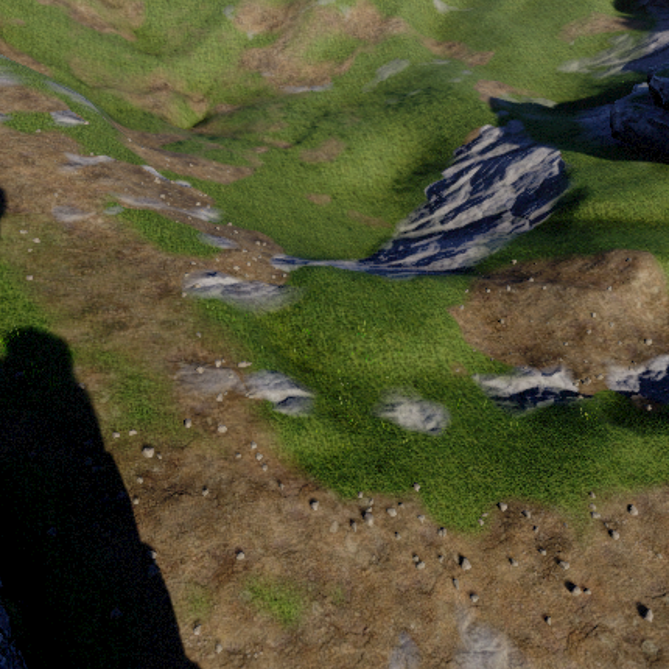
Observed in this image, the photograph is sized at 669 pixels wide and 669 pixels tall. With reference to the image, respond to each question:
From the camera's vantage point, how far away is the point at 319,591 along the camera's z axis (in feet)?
44.1

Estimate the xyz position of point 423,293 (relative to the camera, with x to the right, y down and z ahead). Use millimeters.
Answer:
(4285, -2041, 24231)

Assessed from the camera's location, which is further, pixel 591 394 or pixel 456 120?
pixel 456 120

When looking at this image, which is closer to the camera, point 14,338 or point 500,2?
point 14,338

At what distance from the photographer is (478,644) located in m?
13.8

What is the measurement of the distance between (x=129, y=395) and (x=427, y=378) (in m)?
11.5

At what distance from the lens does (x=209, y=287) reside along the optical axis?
21849 mm

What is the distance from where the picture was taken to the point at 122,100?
4035cm

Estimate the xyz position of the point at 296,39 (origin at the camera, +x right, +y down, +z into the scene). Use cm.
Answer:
(-396, -2998, 4953)

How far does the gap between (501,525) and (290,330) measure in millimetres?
11272

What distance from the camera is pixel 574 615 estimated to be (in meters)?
14.5

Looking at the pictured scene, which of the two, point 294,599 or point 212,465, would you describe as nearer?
point 294,599

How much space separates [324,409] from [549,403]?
9051 millimetres

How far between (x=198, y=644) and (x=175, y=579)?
1.59 meters

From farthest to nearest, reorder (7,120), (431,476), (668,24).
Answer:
(668,24) > (7,120) > (431,476)

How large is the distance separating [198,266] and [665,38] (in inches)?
2044

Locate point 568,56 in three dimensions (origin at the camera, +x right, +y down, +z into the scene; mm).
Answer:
(23453, -28027, 50013)

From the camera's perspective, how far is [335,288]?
24.0 meters

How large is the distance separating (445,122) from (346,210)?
13561 millimetres

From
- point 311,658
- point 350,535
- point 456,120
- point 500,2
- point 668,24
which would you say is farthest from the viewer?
point 500,2

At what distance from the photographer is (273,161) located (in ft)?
124

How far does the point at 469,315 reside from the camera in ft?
78.6

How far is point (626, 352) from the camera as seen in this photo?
74.2 feet
